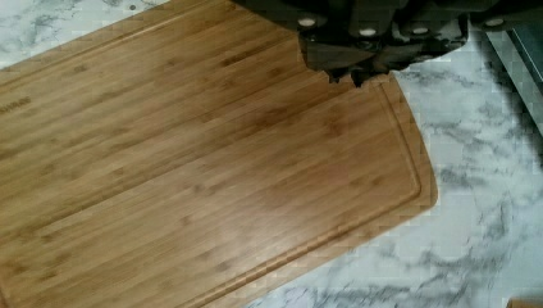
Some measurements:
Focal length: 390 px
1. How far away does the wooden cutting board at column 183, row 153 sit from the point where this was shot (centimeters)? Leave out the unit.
37.0
